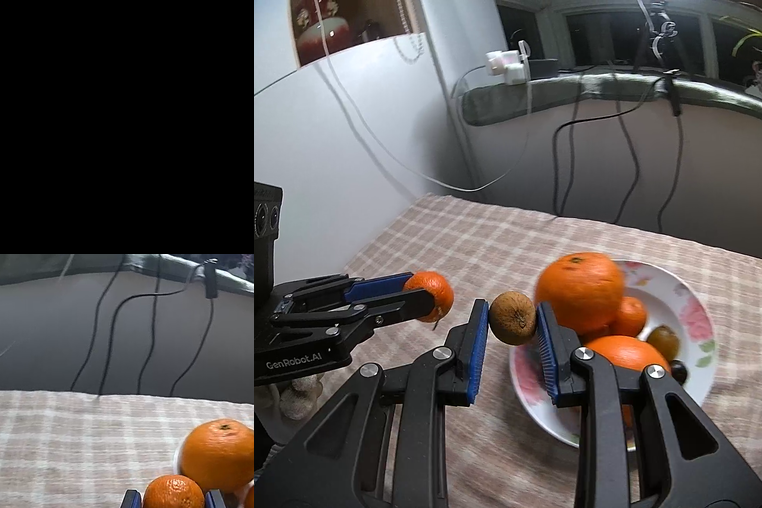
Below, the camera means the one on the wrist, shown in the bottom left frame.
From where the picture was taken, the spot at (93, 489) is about 22.6 cm away.
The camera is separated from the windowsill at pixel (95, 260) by 39.0 cm.
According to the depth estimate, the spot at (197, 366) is 52.1 cm from the camera.
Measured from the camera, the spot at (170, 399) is 38.2 cm away.
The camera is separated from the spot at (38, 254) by 37.4 cm.
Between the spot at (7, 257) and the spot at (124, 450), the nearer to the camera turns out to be the spot at (124, 450).
